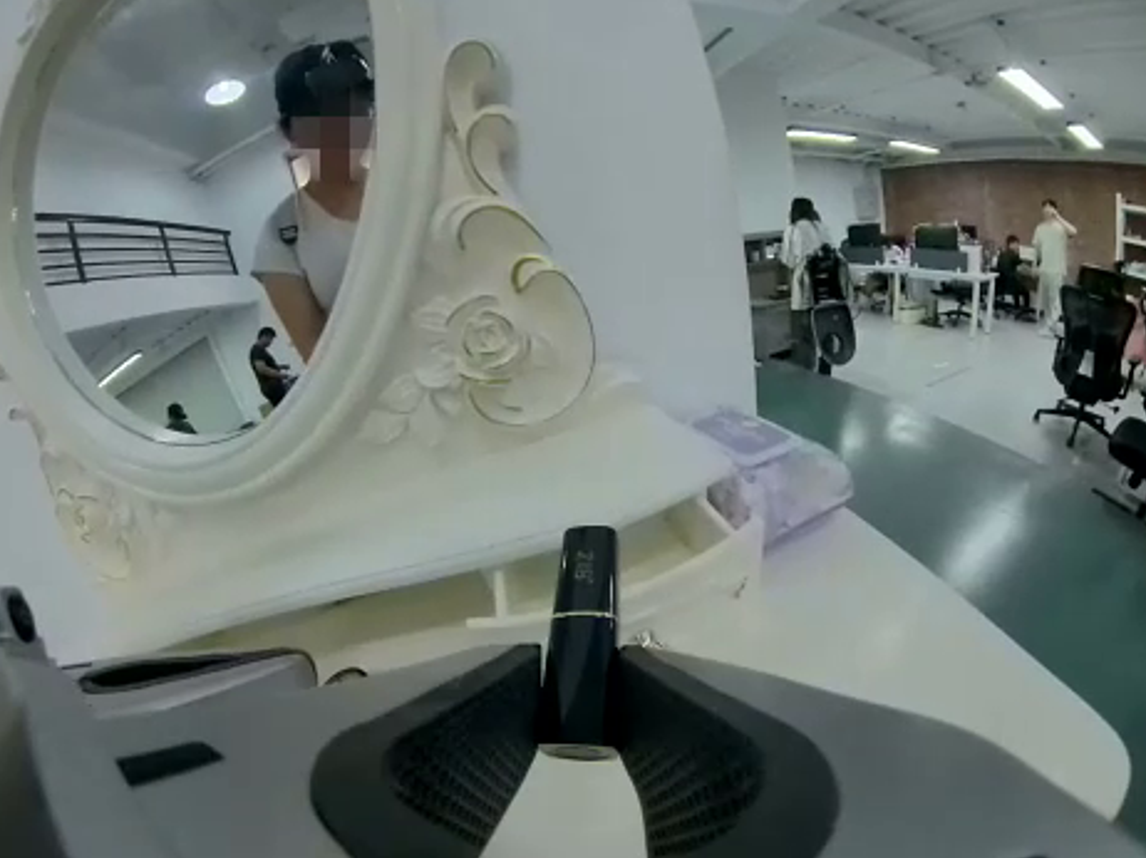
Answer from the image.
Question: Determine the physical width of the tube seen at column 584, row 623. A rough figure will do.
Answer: 2 cm

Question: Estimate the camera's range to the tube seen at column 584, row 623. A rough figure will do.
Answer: 11 cm

